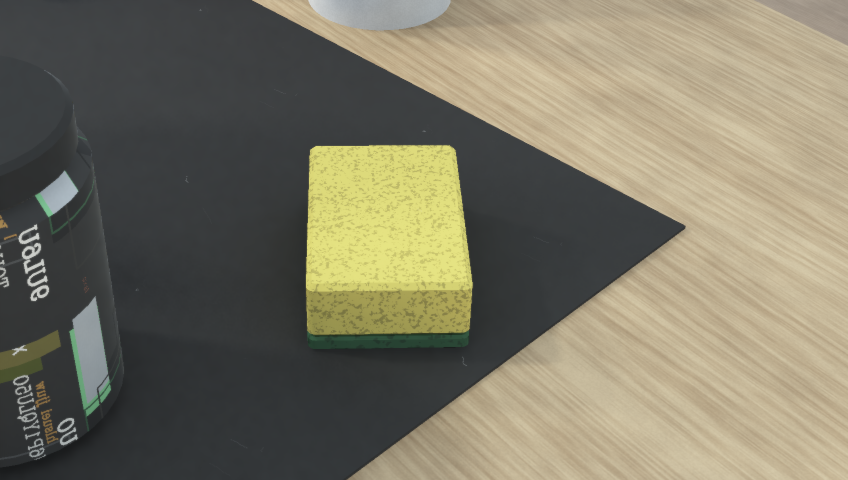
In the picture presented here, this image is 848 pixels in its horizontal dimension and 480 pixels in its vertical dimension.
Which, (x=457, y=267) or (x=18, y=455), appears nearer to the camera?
(x=18, y=455)

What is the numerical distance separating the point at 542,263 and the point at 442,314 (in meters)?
0.067

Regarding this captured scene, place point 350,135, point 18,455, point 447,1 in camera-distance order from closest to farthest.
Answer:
point 18,455, point 350,135, point 447,1

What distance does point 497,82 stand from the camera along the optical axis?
2.054 ft

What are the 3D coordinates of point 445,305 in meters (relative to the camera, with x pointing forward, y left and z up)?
(0.461, -0.008, -0.023)

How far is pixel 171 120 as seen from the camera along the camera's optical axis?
0.589m

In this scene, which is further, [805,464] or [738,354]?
[738,354]

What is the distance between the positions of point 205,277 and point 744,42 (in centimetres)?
31.7

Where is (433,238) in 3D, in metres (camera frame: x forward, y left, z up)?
(0.477, -0.003, 0.001)

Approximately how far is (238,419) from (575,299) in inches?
5.43

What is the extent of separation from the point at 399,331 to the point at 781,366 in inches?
5.48

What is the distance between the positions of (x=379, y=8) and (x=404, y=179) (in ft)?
0.581

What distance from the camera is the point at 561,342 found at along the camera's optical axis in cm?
48.1

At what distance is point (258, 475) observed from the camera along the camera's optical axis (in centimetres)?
42.4

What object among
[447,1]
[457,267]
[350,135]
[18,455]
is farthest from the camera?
[447,1]

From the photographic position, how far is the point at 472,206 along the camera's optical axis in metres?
0.544

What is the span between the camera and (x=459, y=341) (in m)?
0.472

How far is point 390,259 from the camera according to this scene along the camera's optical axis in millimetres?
466

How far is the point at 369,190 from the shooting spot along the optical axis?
499mm

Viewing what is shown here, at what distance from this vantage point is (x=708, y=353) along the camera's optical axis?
0.479 meters

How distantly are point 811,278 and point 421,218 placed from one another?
0.518ft

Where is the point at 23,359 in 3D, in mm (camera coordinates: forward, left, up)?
(394, 121, -36)

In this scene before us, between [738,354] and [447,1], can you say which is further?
[447,1]
